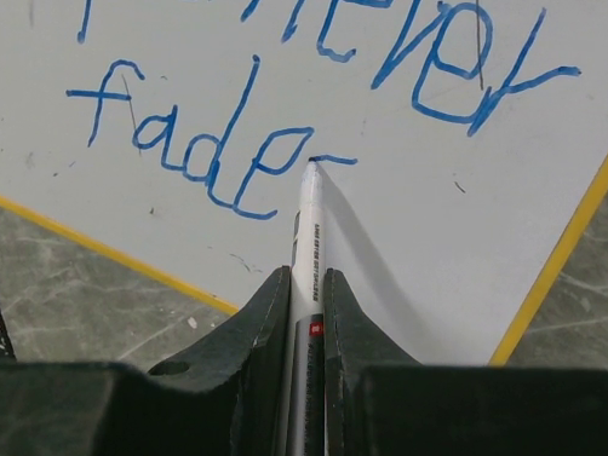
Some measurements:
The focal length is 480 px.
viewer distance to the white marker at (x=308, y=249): 5.5 inches
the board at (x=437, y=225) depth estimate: 6.7 inches
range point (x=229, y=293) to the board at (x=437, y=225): 3.7 inches
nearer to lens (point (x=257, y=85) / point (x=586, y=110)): point (x=586, y=110)
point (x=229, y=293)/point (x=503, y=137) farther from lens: point (x=229, y=293)
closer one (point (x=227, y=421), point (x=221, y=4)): point (x=227, y=421)
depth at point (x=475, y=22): 5.8 inches
